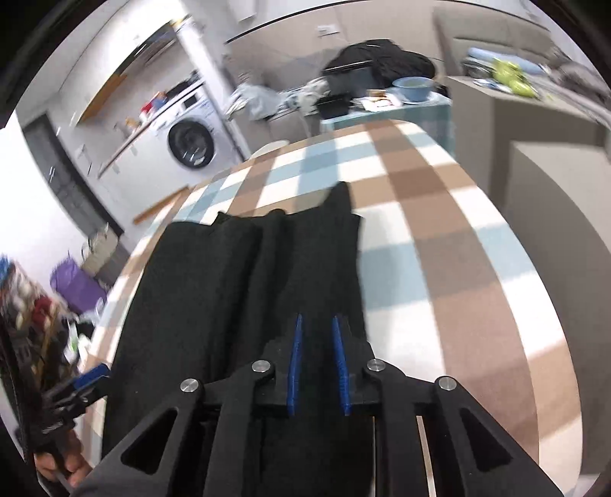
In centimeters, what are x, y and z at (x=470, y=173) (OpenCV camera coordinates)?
(51.8, -30.5, 62.0)

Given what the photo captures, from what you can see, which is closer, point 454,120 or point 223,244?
point 223,244

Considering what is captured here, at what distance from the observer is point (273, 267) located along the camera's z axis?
0.219 meters

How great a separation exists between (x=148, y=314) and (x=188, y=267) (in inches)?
3.19

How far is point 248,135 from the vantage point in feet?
4.643

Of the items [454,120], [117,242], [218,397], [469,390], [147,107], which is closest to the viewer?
[218,397]

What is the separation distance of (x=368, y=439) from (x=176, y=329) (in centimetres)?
20.1

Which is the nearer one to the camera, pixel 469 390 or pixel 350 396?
pixel 350 396

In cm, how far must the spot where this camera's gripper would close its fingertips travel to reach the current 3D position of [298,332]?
3.0

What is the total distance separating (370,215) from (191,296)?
21.6 centimetres

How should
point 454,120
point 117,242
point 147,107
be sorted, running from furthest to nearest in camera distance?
point 147,107 → point 117,242 → point 454,120

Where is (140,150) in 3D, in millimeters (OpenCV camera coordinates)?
(-1652, -1079, 1548)

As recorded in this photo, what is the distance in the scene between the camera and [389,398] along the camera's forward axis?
61 millimetres

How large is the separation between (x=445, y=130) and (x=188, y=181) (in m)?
2.073

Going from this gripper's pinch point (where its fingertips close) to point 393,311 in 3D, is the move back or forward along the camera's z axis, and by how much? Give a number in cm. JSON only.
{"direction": "forward", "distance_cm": 4.0}

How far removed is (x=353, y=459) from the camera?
102 mm

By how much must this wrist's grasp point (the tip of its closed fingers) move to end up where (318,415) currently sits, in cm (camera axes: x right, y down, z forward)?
(0.0, 5.8, -0.3)

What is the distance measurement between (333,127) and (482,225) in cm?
83.5

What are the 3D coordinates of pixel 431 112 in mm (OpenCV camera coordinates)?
(462, -609, 714)

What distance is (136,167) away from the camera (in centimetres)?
167.7

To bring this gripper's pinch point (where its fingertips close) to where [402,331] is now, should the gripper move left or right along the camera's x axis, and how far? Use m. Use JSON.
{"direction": "right", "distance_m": 0.061}

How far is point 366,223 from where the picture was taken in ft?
0.796

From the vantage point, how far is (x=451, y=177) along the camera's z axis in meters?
0.248

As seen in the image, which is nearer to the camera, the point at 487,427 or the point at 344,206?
the point at 487,427

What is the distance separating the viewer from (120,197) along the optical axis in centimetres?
187.9

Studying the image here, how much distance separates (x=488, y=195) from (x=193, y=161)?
2.025 m

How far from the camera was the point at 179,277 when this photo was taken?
0.833 feet
